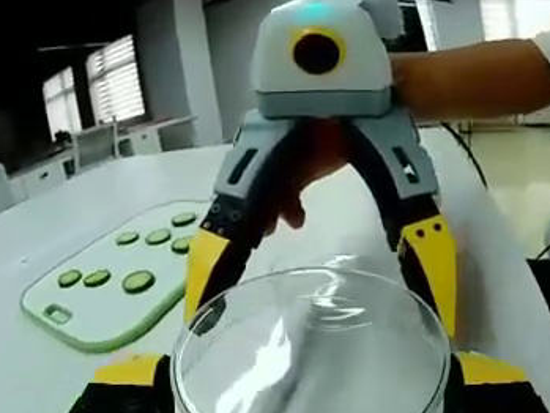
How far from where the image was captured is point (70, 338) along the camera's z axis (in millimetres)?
211

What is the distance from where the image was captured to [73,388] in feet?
0.55

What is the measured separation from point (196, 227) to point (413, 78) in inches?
11.02

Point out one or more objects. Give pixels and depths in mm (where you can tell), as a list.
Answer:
- petri dish lid (311,355)
- green board (115,292): 269 mm

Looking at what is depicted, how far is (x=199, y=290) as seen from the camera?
0.473 ft

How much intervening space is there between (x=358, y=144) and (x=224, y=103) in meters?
5.38

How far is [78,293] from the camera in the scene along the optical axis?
0.27 m

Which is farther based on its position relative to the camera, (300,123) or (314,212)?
(314,212)

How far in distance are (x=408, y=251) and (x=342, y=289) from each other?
0.117 ft

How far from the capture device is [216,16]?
482.1cm

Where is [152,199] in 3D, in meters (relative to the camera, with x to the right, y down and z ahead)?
(-0.215, -0.011, 0.555)

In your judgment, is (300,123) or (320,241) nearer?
(300,123)

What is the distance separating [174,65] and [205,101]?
0.72 metres

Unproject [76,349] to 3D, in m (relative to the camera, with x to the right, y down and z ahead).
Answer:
(-0.153, 0.108, 0.204)

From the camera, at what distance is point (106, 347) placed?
20.4 cm

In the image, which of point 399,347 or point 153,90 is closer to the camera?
point 399,347

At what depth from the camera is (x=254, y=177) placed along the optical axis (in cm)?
17.5

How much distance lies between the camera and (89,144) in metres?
2.29
